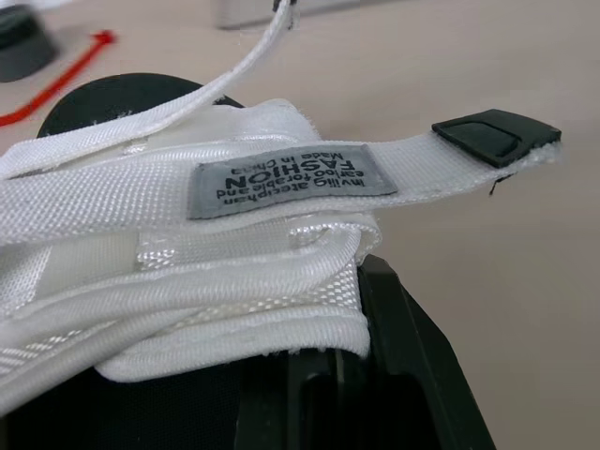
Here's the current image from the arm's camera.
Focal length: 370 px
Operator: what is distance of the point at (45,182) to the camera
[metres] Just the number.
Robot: 0.073
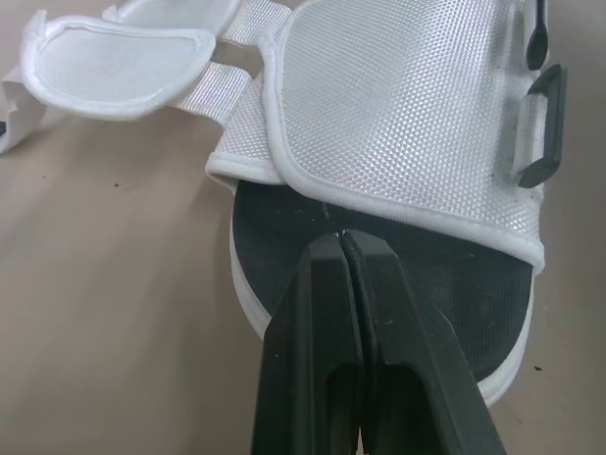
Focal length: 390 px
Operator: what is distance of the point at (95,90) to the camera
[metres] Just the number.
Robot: 0.152
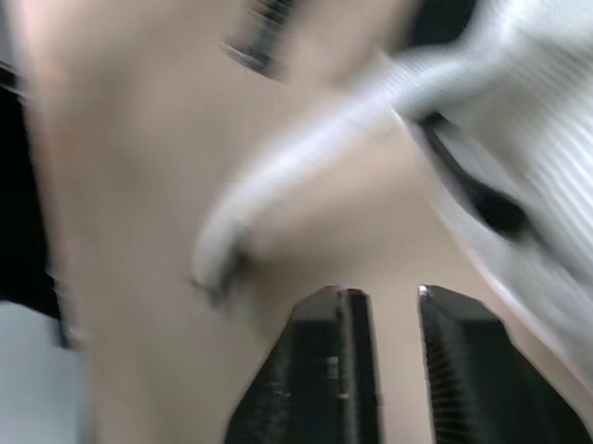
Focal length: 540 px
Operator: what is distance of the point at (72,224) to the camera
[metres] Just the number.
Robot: 0.237
